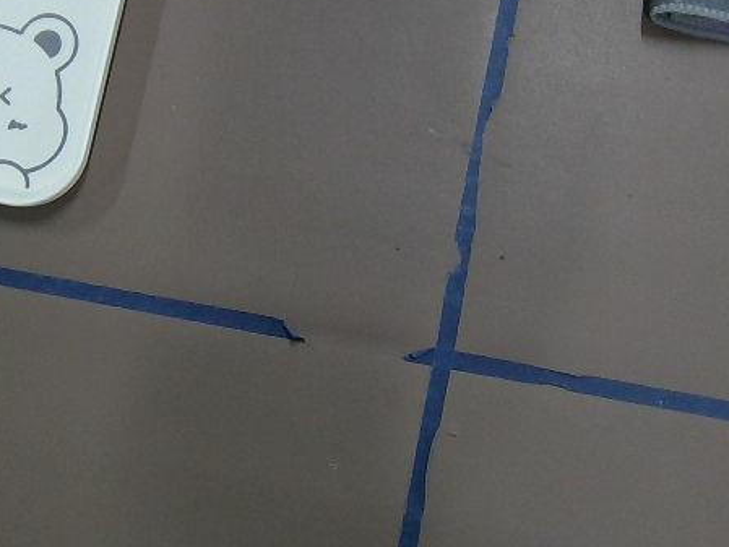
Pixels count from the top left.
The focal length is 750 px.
Let me check the distance from the spot at pixel (x=211, y=534) to the spot at pixel (x=504, y=143). Give it in centimetres. Tell me briefly.
Answer: Looks like 25.4 cm.
The spot at pixel (x=471, y=297) from the spot at pixel (x=125, y=542), distance in centimetres? Tell me briefly.
Answer: I get 21.9 cm.
Estimate how far the spot at pixel (x=382, y=190) lies from the spot at pixel (x=21, y=500) in the physical scene. Give it in centimetres. Tell me briefly.
Answer: It comes to 24.9 cm.
What's the distance to the spot at pixel (x=211, y=534) from the camera position in centimetres? Tell me briefly.
Answer: Approximately 38.6 cm.
Can you tell how far the spot at pixel (x=504, y=143) is from the camera in centimetres? Tell me briefly.
Answer: About 39.8 cm from the camera.
